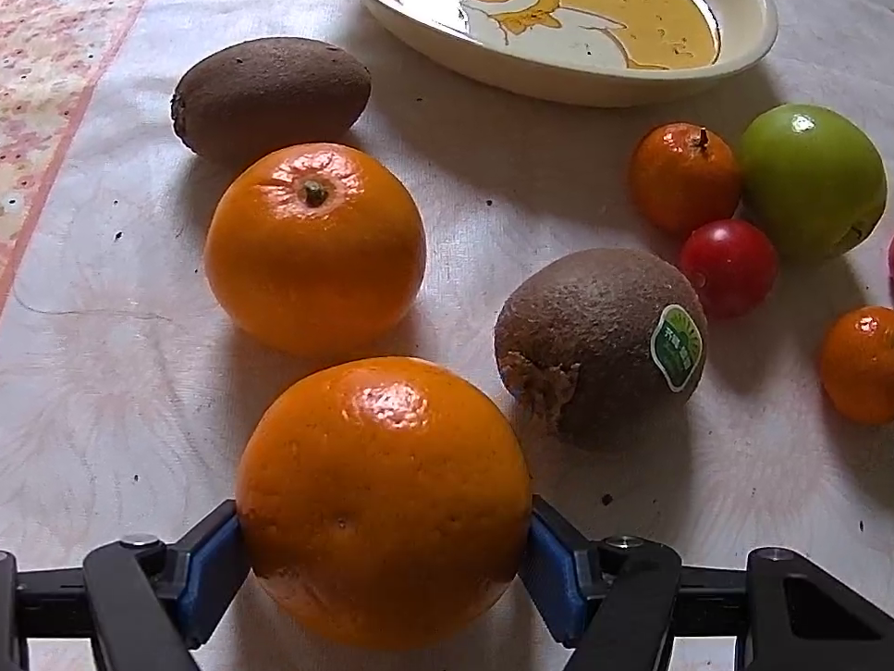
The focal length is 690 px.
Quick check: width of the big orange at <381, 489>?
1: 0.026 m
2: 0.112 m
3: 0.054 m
3
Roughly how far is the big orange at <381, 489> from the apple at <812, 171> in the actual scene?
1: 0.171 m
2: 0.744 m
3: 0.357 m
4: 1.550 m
1
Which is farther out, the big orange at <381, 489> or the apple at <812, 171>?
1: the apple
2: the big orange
1
